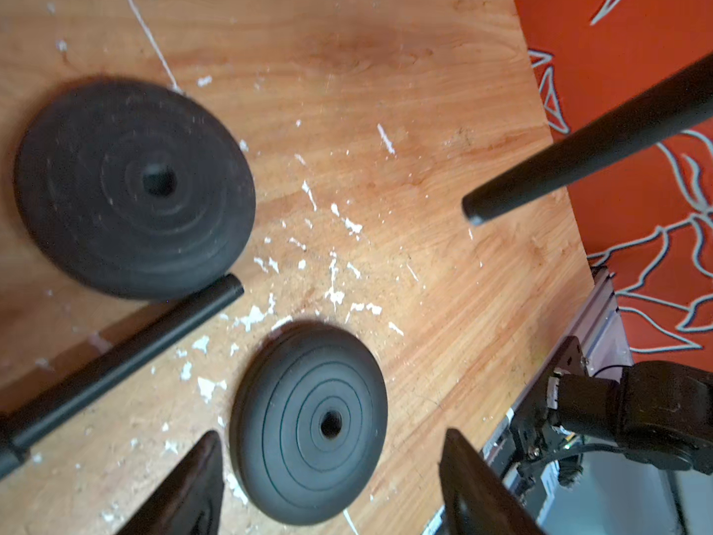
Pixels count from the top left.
[INFO] in-plane offset from the gripper's centerline to the held pole @ (622, 127): 10 cm right, then 7 cm up
[INFO] approach-axis distance from the jaw tips to the held pole @ (622, 127): 6 cm
